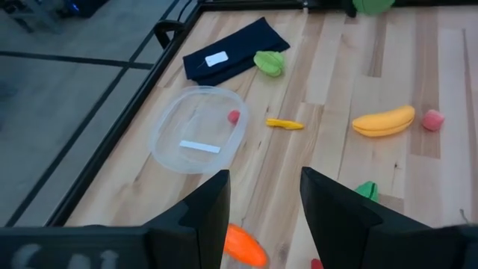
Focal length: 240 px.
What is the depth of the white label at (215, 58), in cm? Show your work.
True size ≈ 5.2 cm
Endpoints: (206, 62), (226, 55)
Apparent size = sqrt((226 - 206)^2 + (62 - 55)^2) = 21 px
Depth = focal length * true size / apparent size = 240 * 5.2 / 21 = 59.4 cm
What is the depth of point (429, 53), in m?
0.451
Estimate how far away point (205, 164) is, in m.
0.436
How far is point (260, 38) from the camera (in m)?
0.575
